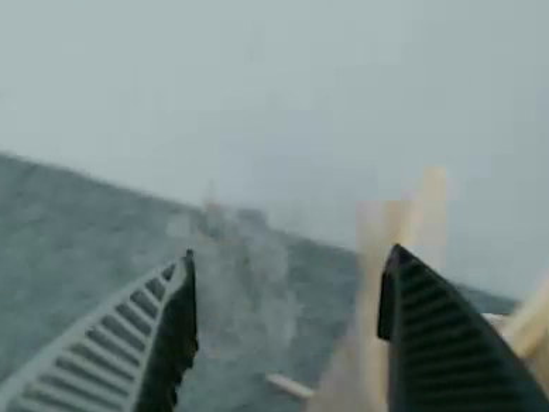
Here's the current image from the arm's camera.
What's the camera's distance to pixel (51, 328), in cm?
37.0
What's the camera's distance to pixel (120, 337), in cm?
9.7
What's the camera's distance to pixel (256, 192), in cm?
51.3
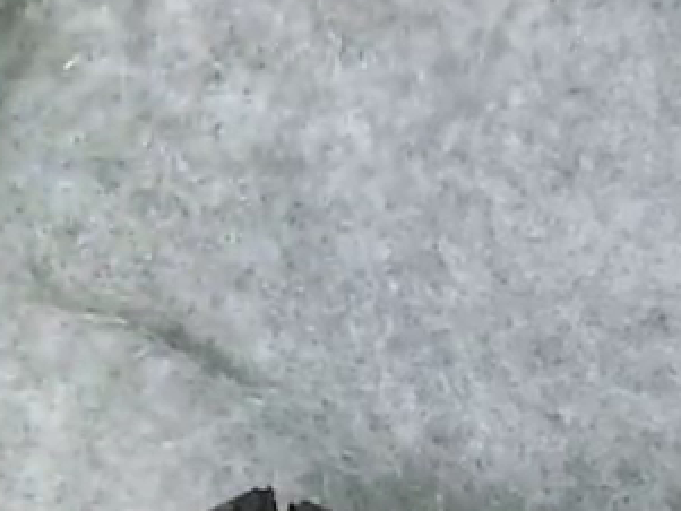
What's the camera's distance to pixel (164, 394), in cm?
14.4
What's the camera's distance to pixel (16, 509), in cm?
14.1
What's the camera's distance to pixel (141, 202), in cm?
15.5
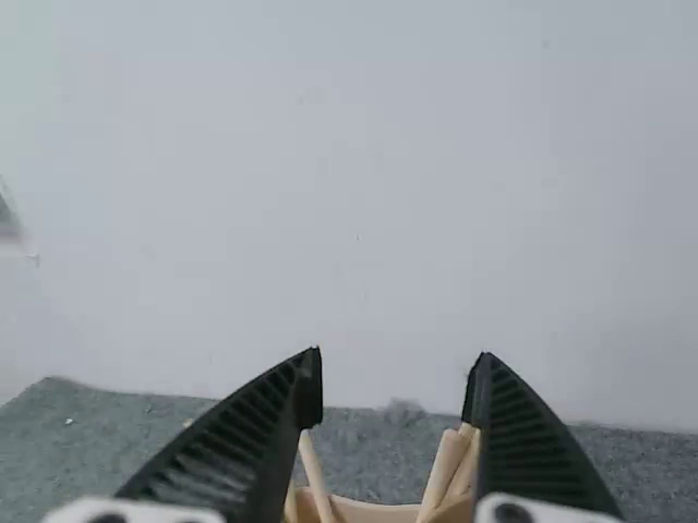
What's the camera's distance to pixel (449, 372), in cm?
43.0
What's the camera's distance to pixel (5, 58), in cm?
42.6
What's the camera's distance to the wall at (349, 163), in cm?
37.0
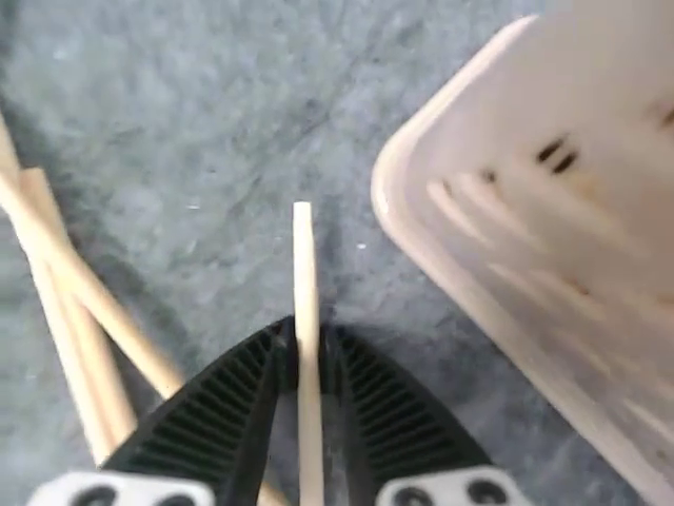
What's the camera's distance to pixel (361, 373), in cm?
10.7
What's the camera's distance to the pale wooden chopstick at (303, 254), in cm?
12.0
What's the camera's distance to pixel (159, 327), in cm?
12.3
